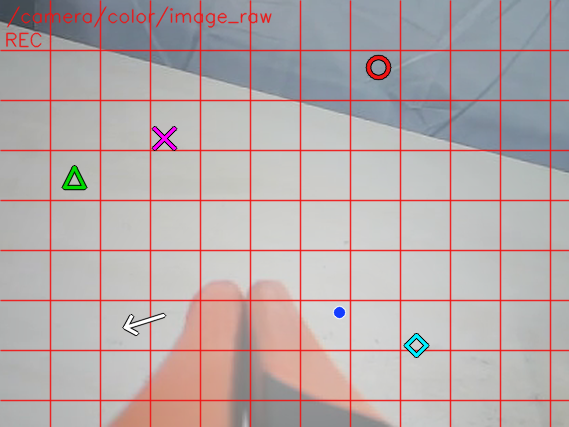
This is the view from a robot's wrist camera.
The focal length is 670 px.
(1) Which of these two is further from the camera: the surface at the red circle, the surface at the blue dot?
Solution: surface at the red circle
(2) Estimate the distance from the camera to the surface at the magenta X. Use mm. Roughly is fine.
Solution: 546
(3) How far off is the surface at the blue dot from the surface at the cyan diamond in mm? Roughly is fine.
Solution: 49
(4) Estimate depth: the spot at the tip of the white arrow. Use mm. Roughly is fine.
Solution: 366
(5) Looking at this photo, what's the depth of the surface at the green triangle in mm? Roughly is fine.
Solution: 468
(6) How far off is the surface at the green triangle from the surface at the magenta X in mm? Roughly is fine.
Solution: 99
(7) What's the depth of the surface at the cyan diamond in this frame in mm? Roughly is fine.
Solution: 422
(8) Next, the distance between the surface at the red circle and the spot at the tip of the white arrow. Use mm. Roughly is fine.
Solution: 462
